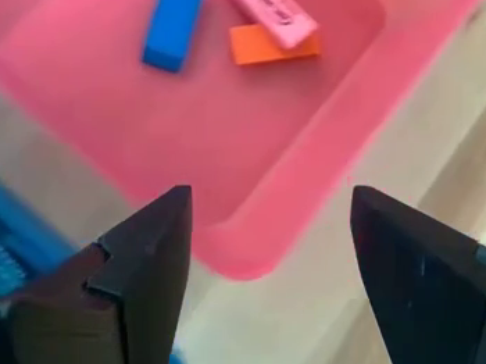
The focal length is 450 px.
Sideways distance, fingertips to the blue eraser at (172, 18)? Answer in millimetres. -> left 44
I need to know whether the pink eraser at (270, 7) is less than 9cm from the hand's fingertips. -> No.
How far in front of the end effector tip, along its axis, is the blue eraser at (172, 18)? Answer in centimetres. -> 13.4
